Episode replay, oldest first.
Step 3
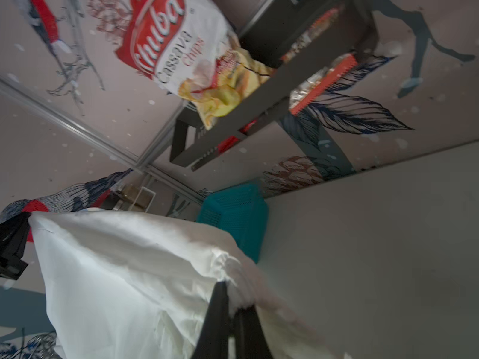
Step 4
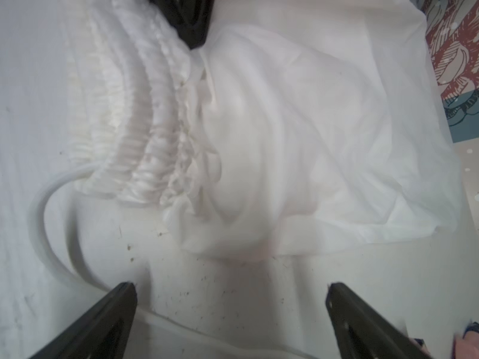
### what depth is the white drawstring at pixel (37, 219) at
Approximately 9.2 cm.

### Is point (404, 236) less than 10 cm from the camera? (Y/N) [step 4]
N.

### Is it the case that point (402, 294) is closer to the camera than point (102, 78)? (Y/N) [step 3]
Y.

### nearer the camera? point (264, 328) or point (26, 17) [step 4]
Point (26, 17).

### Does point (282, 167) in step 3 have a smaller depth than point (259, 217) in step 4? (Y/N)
N.

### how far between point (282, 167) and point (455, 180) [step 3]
Approximately 37.0 cm.

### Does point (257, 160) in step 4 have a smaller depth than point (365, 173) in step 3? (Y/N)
Y.

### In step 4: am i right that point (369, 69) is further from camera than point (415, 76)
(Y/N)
N.

